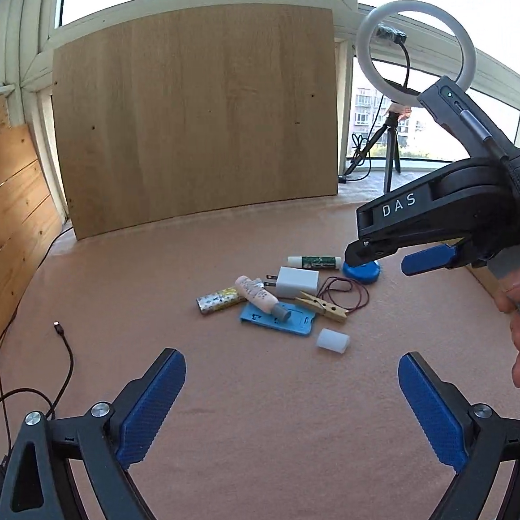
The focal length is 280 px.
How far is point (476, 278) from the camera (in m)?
0.356
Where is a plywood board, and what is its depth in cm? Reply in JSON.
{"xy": [199, 109], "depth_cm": 40.3}
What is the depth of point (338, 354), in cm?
26.7
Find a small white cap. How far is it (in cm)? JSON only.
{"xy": [329, 339], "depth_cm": 26.8}
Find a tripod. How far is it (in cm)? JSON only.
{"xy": [391, 123], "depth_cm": 53.4}
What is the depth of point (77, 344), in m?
0.253
